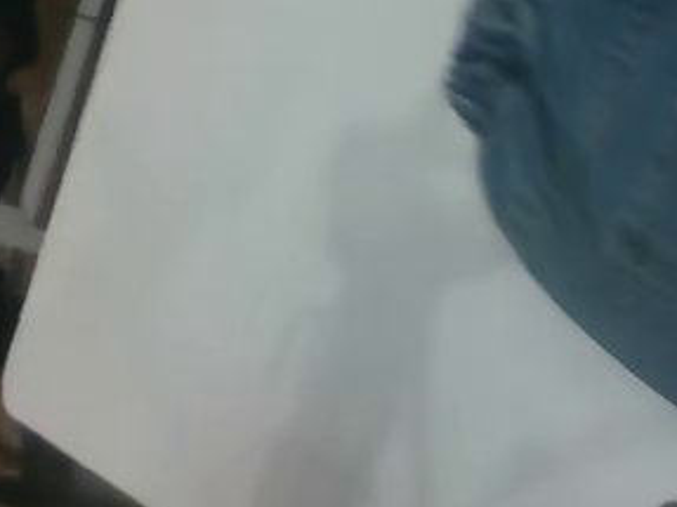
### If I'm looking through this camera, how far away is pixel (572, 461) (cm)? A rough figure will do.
Estimated at 51cm.

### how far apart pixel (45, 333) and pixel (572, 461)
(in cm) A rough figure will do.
Around 45cm.

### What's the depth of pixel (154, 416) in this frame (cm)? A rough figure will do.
That's 77cm.

